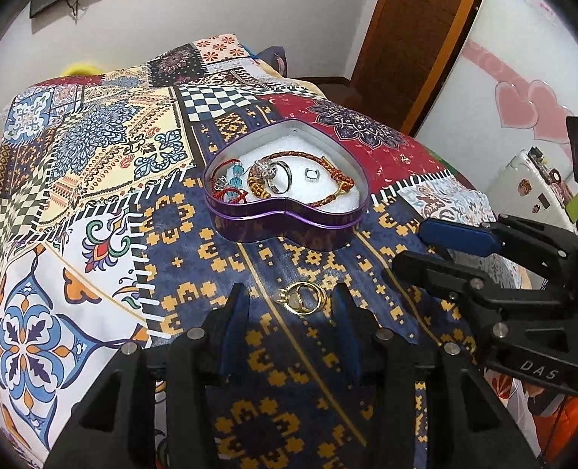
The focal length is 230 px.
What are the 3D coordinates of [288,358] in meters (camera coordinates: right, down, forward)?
(-0.001, 0.063, 0.106)

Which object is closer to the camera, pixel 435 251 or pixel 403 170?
pixel 435 251

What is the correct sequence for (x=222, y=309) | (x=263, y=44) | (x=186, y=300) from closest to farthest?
(x=222, y=309) → (x=186, y=300) → (x=263, y=44)

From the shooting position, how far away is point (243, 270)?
0.132 metres

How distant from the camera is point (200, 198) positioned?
15.7cm

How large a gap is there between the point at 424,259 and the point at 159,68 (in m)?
0.700

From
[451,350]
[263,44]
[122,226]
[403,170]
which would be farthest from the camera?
[263,44]

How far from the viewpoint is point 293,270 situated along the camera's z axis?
5.31 inches

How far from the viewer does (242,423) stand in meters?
0.083

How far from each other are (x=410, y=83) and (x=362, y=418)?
1.914 m

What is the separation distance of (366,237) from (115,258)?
169 mm

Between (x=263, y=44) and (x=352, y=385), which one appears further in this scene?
(x=263, y=44)

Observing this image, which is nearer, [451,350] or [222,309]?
[451,350]

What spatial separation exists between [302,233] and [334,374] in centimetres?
8.0

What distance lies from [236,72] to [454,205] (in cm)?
54.8

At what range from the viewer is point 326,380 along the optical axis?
10.0cm

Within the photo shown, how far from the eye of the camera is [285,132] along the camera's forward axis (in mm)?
169

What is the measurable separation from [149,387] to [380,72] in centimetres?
211.0

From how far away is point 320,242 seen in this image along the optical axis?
13.6 centimetres

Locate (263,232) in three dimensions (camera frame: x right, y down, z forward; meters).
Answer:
(-0.015, -0.001, 0.138)

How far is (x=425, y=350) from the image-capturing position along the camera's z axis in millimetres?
67

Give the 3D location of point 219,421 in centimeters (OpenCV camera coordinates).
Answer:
(-3.4, 9.1, 8.2)

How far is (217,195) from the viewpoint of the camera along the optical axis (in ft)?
0.423
